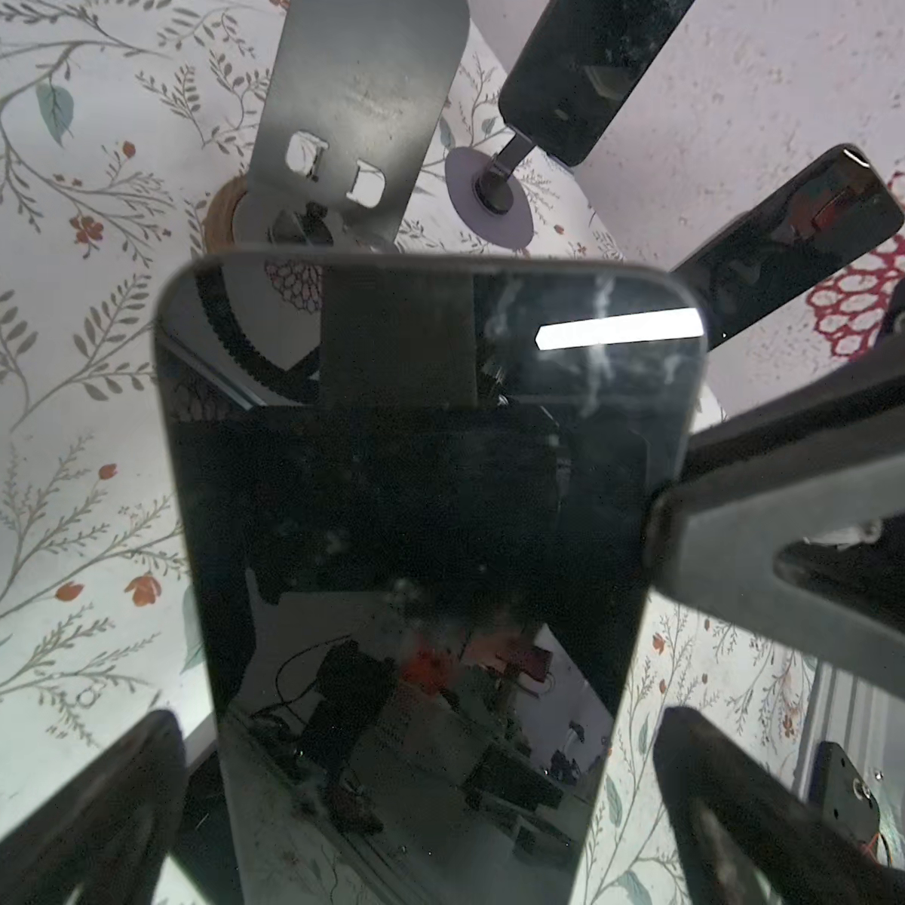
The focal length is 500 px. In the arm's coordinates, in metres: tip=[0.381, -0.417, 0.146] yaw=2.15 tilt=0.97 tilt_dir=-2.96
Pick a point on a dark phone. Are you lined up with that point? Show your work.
Dark phone: pixel (830, 212)
Going straight down, the gripper lands at: (424, 740)
Offset right in the image ≈ 0.286 m
Offset up in the image ≈ 0.258 m
Image right, in the arm's axes = (cos(yaw), sin(yaw)) = (cos(2.15), sin(2.15)) = (-0.547, 0.837)
Image up, in the arm's axes = (-sin(yaw), cos(yaw)) = (-0.837, -0.547)
Move = offset right × image right + offset up × image up = 0.286 × (-0.547, 0.837) + 0.258 × (-0.837, -0.547) = (-0.372, 0.098) m
New position = tip + move = (0.381, -0.417) + (-0.372, 0.098) = (0.009, -0.319) m
Length of the move = √((-0.372)² + 0.098²) = 0.385 m
Lined up (within 0.02 m)? 0.385 ≥ 0.02, so no
